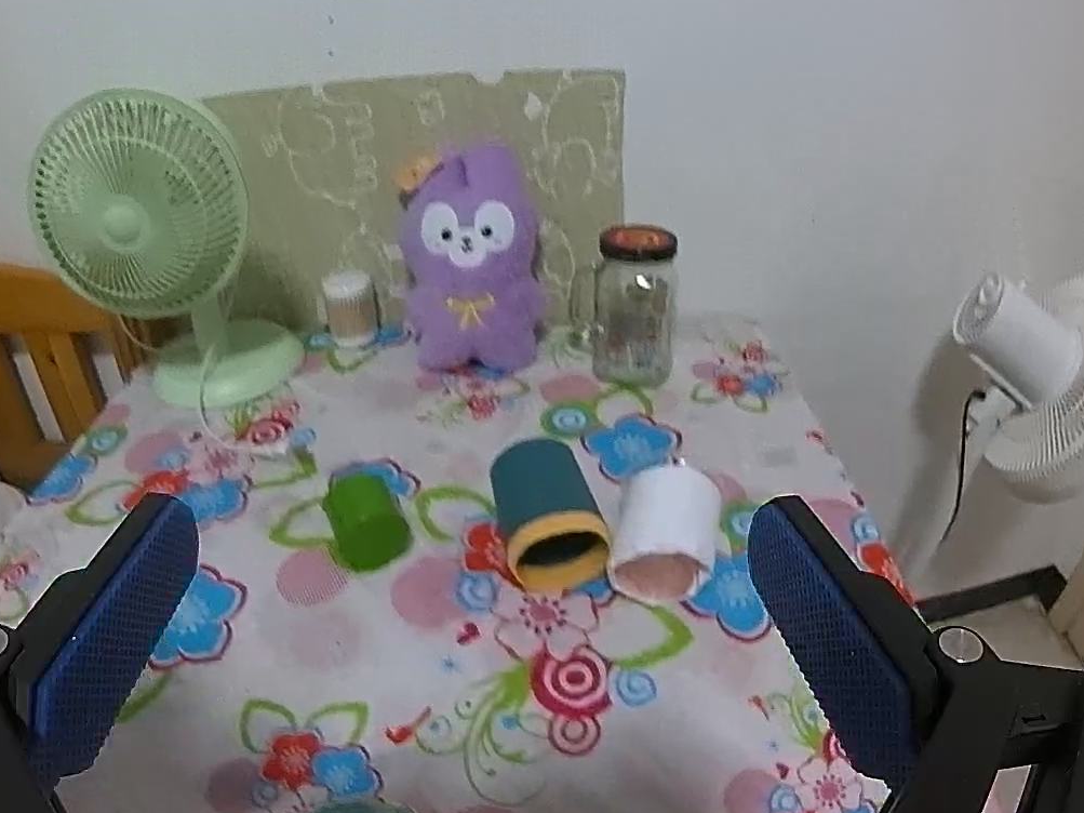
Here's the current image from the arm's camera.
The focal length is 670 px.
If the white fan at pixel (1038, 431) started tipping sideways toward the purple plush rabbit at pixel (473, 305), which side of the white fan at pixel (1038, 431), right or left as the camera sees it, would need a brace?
left
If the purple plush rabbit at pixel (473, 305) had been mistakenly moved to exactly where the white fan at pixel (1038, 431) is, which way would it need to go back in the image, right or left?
left
